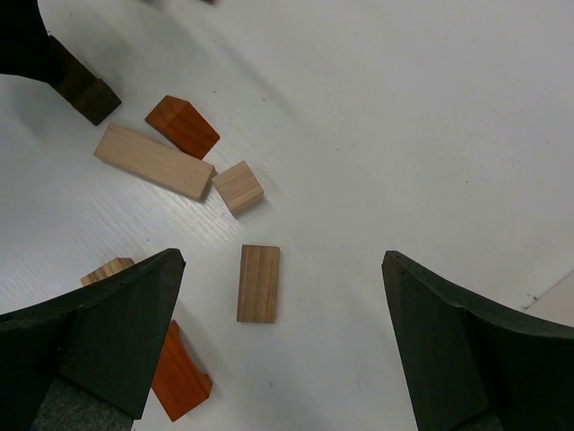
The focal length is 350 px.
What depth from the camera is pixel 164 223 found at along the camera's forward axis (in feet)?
0.937

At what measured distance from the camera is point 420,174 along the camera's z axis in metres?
0.320

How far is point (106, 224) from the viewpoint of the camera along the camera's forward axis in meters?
0.280

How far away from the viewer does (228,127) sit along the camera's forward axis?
30.3 cm

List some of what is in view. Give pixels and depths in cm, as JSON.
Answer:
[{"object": "cube", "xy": [239, 188], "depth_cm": 26.8}, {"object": "flat block", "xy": [259, 282], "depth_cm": 27.5}]

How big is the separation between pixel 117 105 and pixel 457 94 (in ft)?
1.013

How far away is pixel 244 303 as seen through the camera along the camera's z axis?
0.272 metres

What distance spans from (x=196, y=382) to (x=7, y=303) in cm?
15.8

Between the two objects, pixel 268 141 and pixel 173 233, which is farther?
pixel 268 141

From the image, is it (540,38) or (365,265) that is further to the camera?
(540,38)

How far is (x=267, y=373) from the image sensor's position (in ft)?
0.920

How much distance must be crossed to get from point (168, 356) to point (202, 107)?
0.657ft

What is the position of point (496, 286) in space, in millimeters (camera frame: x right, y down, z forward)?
(182, 67, 315)

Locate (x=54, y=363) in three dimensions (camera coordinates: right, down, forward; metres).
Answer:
(-0.050, 0.031, 0.072)

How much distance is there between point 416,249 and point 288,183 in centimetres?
12.7

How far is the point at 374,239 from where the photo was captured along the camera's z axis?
0.307m

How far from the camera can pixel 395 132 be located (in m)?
0.322

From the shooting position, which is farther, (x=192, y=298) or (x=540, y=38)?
(x=540, y=38)
